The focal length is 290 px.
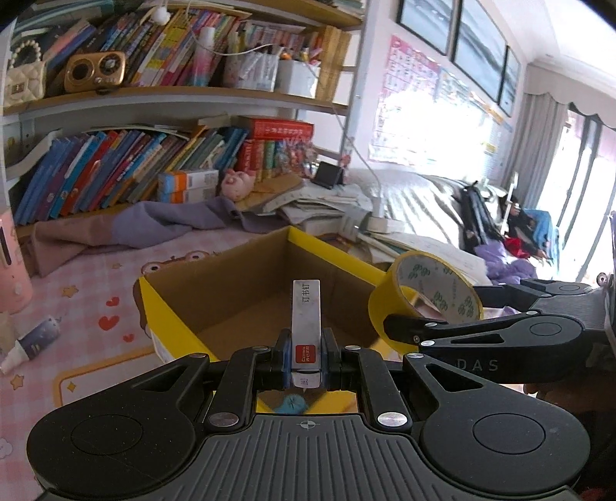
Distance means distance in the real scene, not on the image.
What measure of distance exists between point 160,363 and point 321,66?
841mm

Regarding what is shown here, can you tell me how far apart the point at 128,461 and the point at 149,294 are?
0.252 m

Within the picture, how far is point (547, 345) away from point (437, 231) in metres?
1.434

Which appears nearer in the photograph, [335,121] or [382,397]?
[382,397]

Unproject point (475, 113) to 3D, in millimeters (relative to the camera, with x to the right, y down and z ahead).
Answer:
(1315, -1205, 1763)

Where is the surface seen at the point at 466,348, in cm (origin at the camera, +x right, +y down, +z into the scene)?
(7.1, 3.7, 11.3)

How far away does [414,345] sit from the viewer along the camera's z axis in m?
0.174

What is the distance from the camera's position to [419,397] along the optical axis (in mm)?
73

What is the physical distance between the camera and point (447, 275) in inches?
9.10

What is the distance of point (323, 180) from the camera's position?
2.634ft

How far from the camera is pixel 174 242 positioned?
57.7cm

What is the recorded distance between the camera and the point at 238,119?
78.7 cm

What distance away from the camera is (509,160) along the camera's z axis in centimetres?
270.3

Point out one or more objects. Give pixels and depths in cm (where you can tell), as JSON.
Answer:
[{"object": "slim white staple box", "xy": [306, 328], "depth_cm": 13.6}, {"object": "yellow cardboard box", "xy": [173, 308]}, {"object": "pink worktop", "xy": [96, 293], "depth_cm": 38.5}]

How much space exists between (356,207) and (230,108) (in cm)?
53.1

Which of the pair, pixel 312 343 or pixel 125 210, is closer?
pixel 312 343

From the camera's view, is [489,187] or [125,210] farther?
[489,187]

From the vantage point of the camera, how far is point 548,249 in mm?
2066
